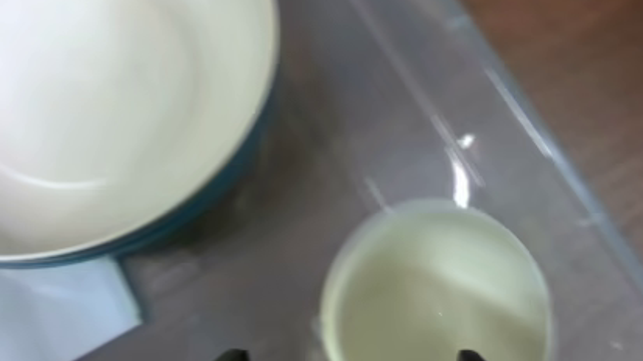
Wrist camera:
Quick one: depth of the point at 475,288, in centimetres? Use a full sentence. The camera is separated from the point at 475,288 by 15.4 cm.
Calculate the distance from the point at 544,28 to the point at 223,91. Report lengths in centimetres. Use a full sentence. A straight line from the point at 544,28 to the point at 223,91 would be 22.7 cm long.
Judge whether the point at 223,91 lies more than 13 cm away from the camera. yes
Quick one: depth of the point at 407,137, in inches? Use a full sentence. The z-distance from the camera to the point at 407,137 is 12.0 in.
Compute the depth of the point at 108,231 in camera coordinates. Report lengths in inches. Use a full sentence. Measured from the camera, the point at 108,231 is 9.2 in away.
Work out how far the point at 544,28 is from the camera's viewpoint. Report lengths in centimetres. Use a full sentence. From the lens, the point at 544,28 is about 34.2 cm away.
